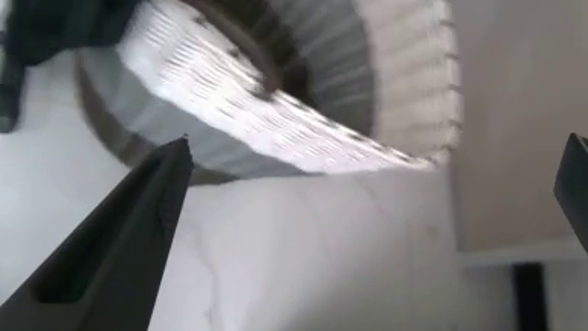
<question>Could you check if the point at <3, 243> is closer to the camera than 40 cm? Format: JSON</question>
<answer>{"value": false}</answer>
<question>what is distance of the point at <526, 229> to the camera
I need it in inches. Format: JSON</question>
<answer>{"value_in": 41.7}</answer>
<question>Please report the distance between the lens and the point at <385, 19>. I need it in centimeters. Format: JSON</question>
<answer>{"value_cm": 67.6}</answer>
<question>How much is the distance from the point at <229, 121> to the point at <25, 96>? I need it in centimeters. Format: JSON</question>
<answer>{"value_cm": 39.2}</answer>
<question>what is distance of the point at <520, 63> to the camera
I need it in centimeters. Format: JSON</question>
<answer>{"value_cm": 112.3}</answer>
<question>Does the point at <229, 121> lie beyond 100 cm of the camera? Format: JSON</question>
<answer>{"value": false}</answer>
